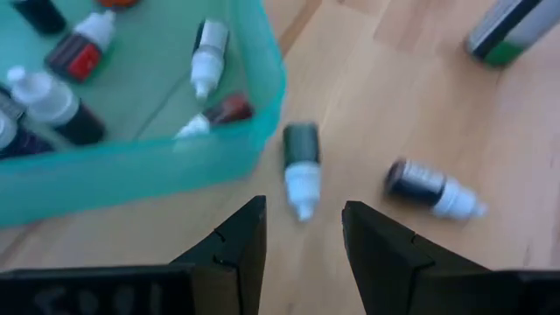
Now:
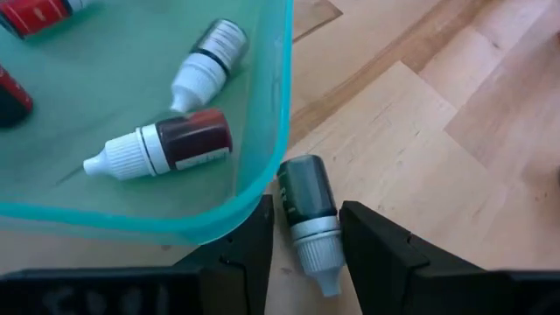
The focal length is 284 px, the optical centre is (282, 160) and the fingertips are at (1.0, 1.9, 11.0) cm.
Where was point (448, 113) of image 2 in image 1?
[372, 23]
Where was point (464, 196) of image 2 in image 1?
[397, 79]
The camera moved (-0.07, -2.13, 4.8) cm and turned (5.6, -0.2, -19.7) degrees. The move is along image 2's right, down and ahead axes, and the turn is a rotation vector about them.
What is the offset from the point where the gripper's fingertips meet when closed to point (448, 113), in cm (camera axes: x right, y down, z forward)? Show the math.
Same point in image 1: (372, 23)
Lens distortion: small
Without the rotation = (372, 23) rotated by (-5.6, 0.2, 19.7) degrees = (405, 92)
Parallax in x = 405 − 448 = -43 px
Pixels from centre = 405 − 282 = 123 px
Depth = (focal length × move right − pixels from centre × move ahead) / parallax = (284 × (-0.07) − 123 × 4.8) / (-43) = (-19.88 − 590.4) / (-43) = -610.28 / (-43) = 14.2 cm
Right of the camera = (x − centre x) × depth / focal length = (448 − 282) × 14.2 / 284 = 8.3 cm
Down from the camera = (y − centre y) × depth / focal length = (113 − 160) × 14.2 / 284 = -2.4 cm
Offset = (right, down, depth) − fingertips = (8.3, -2.4, 14.2) − (1.0, 1.9, 11.0) = (7.3, -4.3, 3.2) cm
Is that point where the fingertips would close? no
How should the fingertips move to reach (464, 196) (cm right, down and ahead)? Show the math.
Same point in image 1: (397, 79)
Lens distortion: small
Without the rotation = (397, 79) rotated by (-5.6, 0.2, 19.7) degrees = (412, 150)
Parallax in x = 412 − 464 = -52 px
Pixels from centre = 412 − 282 = 130 px
Depth = (focal length × move right − pixels from centre × move ahead) / parallax = (284 × (-0.07) − 130 × 4.8) / (-52) = (-19.88 − 624) / (-52) = -643.88 / (-52) = 12.4 cm
Right of the camera = (x − centre x) × depth / focal length = (464 − 282) × 12.4 / 284 = 7.9 cm
Down from the camera = (y − centre y) × depth / focal length = (196 − 160) × 12.4 / 284 = 1.6 cm
Offset = (right, down, depth) − fingertips = (7.9, 1.6, 12.4) − (1.0, 1.9, 11.0) = (6.9, -0.3, 1.4) cm
Is that point where the fingertips would close? no
